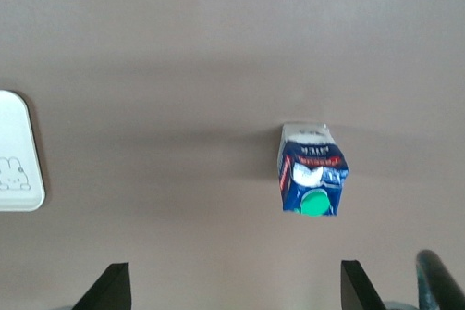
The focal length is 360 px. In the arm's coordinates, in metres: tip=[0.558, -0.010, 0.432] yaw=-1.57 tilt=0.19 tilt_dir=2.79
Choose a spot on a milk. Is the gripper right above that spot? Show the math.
Milk: pixel (311, 172)
Going straight down, the gripper lands at: (266, 96)
Offset right in the picture ≈ 0.055 m
Offset up in the picture ≈ -0.051 m
Picture right, in the arm's axes = (cos(yaw), sin(yaw)) = (cos(-1.57), sin(-1.57)) = (0.001, -1.000)
Picture up, in the arm's axes = (-sin(yaw), cos(yaw)) = (1.000, 0.001)
Move = offset right × picture right + offset up × picture up = 0.055 × (0.001, -1.000) + (-0.051) × (1.000, 0.001) = (-0.051, -0.055) m
Target = tip + move = (0.558, -0.010) + (-0.051, -0.055) = (0.507, -0.065) m
Length of the move = √((-0.051)² + (-0.055)²) = 0.075 m
Lined up (within 0.02 m)? 0.075 ≥ 0.02, so no
